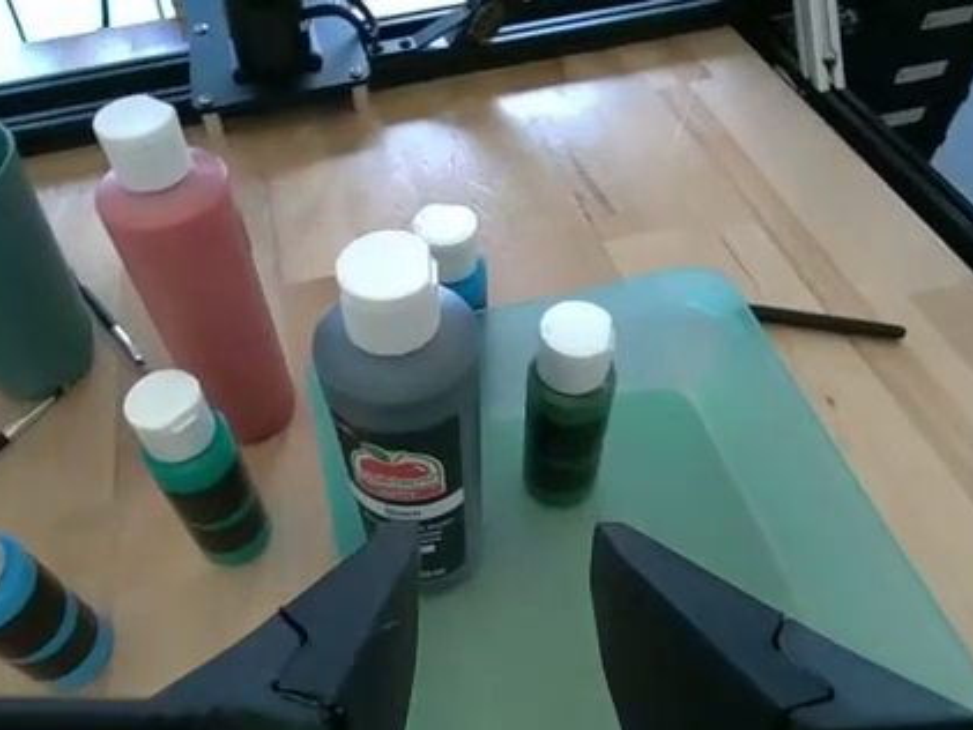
1. Approaching the green bottle at (x=567, y=405) to sweep it apart from the dark grey bottle at (x=394, y=405): come at it from the right or left, in camera terms?
left
2. To crop this photo so the green bottle at (x=567, y=405) is cut out but the dark grey bottle at (x=394, y=405) stays in, which side should be trimmed: left or right?
right
